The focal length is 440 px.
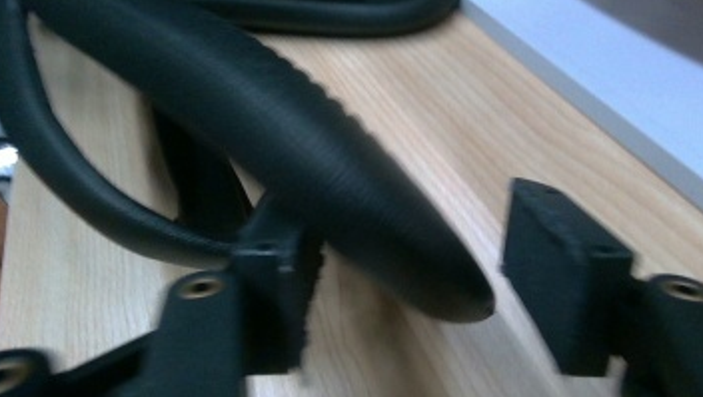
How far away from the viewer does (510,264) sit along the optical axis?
9.9cm

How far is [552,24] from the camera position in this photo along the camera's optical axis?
0.240 metres

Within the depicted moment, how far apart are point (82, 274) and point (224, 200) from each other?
0.200 feet

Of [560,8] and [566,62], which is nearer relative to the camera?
[566,62]

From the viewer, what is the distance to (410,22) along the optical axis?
25.1 cm

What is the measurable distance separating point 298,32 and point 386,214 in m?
0.215

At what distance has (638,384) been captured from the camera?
6.7cm

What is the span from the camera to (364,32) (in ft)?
0.843

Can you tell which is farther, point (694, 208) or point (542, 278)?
point (694, 208)

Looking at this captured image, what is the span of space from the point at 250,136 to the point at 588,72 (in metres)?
0.192

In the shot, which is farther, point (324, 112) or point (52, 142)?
point (52, 142)

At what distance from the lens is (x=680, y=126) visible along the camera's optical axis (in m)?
0.183

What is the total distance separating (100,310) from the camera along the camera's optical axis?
0.542 feet

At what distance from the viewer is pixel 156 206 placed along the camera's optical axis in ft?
0.640

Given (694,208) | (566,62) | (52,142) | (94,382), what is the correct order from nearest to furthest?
1. (94,382)
2. (52,142)
3. (694,208)
4. (566,62)

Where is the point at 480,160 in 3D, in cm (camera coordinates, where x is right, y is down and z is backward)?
(5.8, -1.7, -19.3)

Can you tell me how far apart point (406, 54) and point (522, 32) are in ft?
0.214

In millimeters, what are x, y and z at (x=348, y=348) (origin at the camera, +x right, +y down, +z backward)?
(-1, 50, -147)

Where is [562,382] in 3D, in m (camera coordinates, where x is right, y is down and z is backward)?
(0.066, 0.058, -0.133)

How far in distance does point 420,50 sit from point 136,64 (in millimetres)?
185

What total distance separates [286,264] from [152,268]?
0.125 meters

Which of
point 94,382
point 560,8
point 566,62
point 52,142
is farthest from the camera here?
point 560,8

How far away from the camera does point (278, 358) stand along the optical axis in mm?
77
